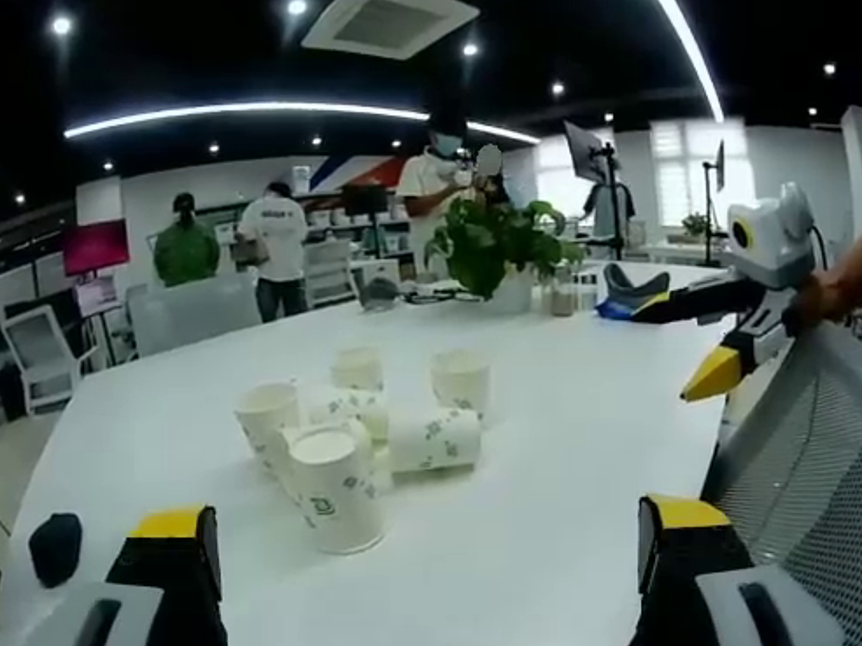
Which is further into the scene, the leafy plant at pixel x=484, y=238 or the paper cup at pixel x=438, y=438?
The leafy plant is farther.
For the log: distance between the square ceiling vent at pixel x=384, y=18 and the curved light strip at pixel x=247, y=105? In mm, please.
About 2104 mm.
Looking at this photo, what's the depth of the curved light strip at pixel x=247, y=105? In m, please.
It's 3.134 m away.
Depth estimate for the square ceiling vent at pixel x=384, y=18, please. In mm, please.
Around 1858 mm.
